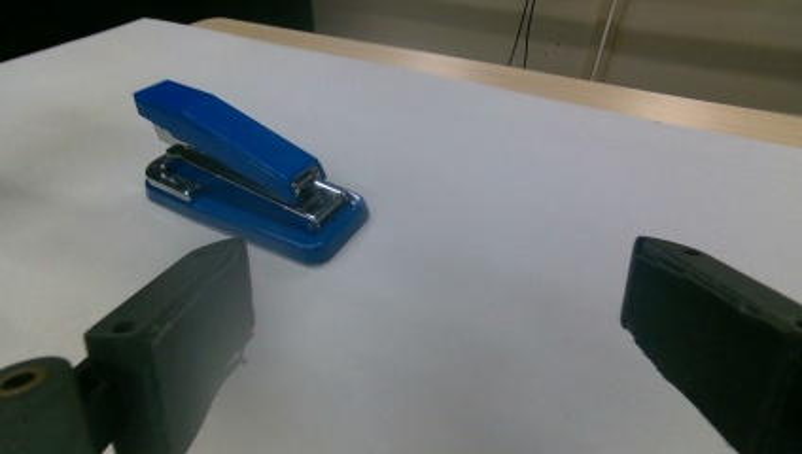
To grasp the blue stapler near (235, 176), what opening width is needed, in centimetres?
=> Somewhere near 5.8 centimetres.
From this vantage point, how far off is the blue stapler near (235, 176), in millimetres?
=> Somewhere near 214 millimetres.
